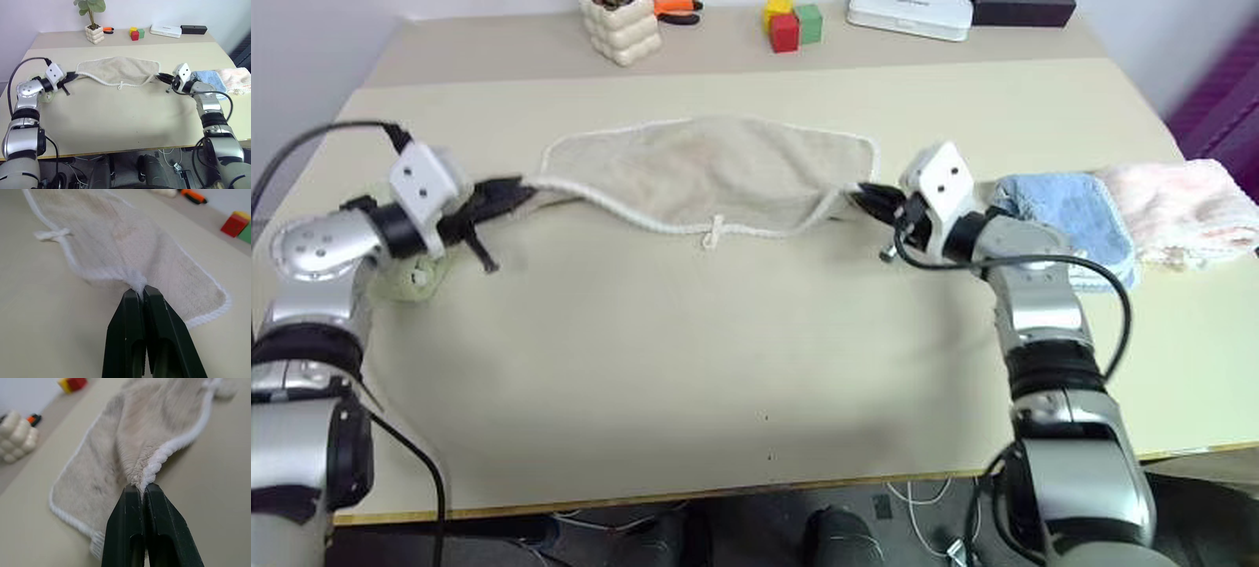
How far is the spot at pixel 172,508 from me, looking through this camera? 69 millimetres
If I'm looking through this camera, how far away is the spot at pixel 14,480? 320 millimetres
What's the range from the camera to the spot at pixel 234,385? 171 millimetres
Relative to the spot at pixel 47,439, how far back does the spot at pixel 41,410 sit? 158 millimetres
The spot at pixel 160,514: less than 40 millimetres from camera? nope
